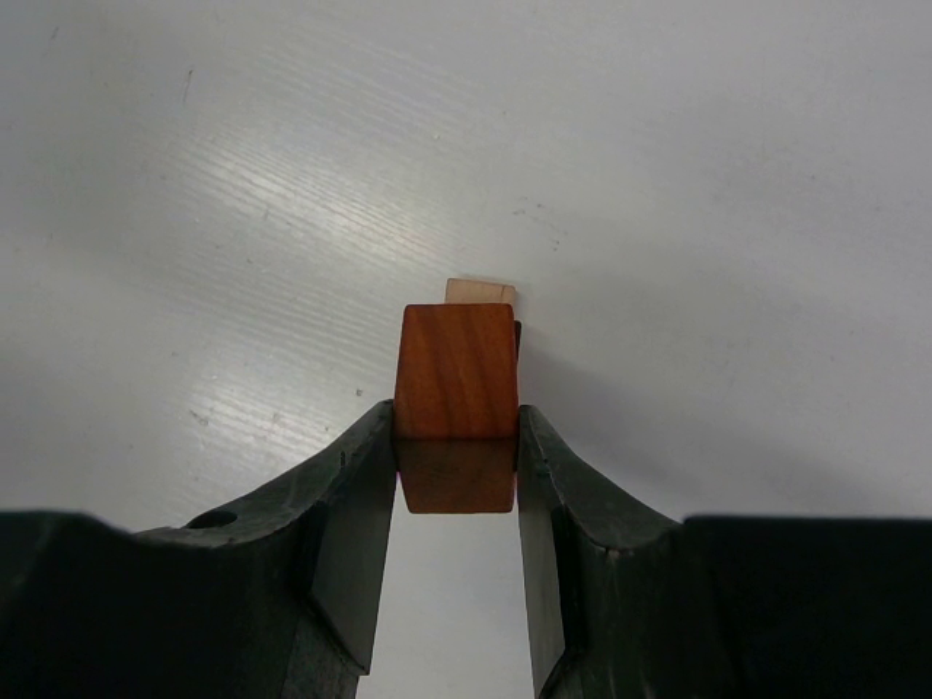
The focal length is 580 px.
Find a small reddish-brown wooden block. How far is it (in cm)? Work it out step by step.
Position in the image: (457, 357)
Edge pixels: (398, 371), (516, 371)
Apparent span = 516 − 398 = 118 px
True span ≈ 2.9 cm
Depth = focal length × true span / apparent span = 580 × 2.9 / 118 = 14.3 cm
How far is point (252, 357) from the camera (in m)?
0.265
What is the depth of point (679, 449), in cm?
26.6
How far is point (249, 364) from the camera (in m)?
0.265
